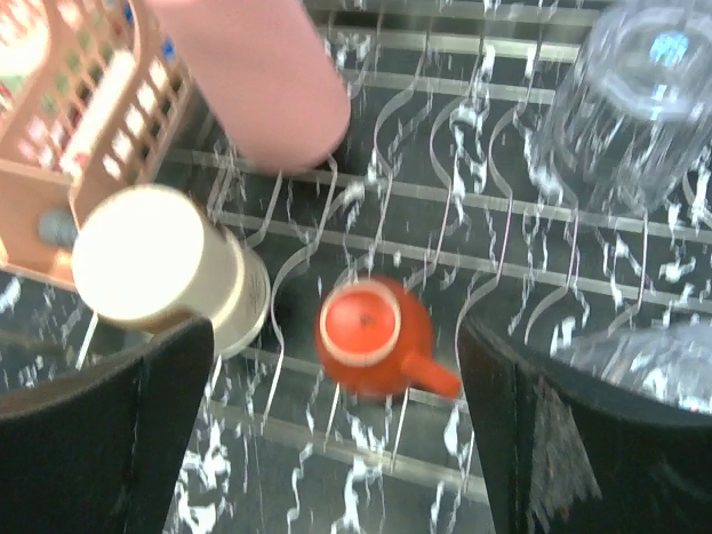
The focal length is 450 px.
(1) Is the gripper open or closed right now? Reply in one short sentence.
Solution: The gripper is open.
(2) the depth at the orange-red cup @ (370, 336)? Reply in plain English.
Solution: 8.2 inches from the camera.
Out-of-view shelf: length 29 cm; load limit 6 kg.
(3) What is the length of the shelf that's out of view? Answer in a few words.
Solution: 29 cm
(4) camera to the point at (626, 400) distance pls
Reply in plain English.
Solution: The depth is 3.0 inches.
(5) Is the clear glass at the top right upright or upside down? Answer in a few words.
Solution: Upside down
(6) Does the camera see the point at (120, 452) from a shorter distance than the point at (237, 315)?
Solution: yep
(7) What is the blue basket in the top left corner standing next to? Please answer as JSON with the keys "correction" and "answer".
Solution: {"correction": "The basket is peach-coloured, not blue.", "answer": "It is next to the pink cup and the cream cup."}
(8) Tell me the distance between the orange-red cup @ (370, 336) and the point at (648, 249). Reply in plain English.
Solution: Just about 8.3 inches.
